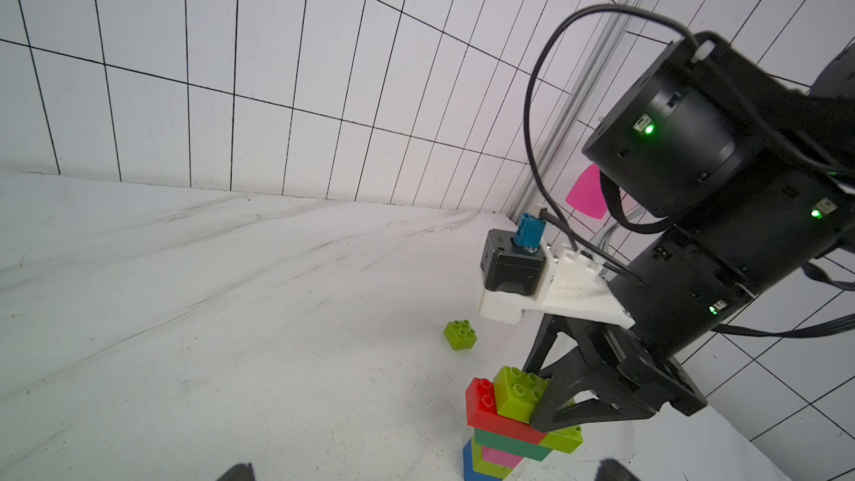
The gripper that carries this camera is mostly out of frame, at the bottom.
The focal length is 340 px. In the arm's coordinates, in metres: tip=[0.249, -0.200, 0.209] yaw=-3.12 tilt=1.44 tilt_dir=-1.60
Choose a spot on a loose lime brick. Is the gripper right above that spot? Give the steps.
Loose lime brick: pixel (461, 335)
Where the gripper would land: below the image
Offset right in the image ≈ 0.126 m
Offset up in the image ≈ 0.268 m
Image right, in the arm's axes = (cos(yaw), sin(yaw)) = (cos(-3.12), sin(-3.12)) = (-1.000, -0.022)
Image up, in the arm's axes = (-sin(yaw), cos(yaw)) = (0.022, -1.000)
Move = offset right × image right + offset up × image up = 0.126 × (-1.000, -0.022) + 0.268 × (0.022, -1.000) = (-0.120, -0.271) m
New position = tip + move = (0.249, -0.200) + (-0.120, -0.271) = (0.129, -0.471) m
Length of the move = √((-0.120)² + (-0.271)²) = 0.296 m
Lined up (within 0.02 m)? 0.296 ≥ 0.02, so no
